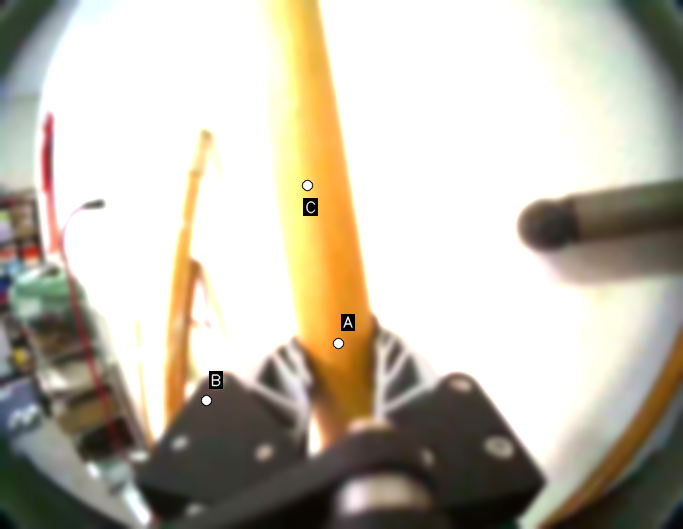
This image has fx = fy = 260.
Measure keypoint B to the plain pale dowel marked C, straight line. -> That's roughly 75 millimetres.
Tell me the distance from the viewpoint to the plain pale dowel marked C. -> 91 millimetres, roughly.
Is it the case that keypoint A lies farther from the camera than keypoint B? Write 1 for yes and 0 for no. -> 1
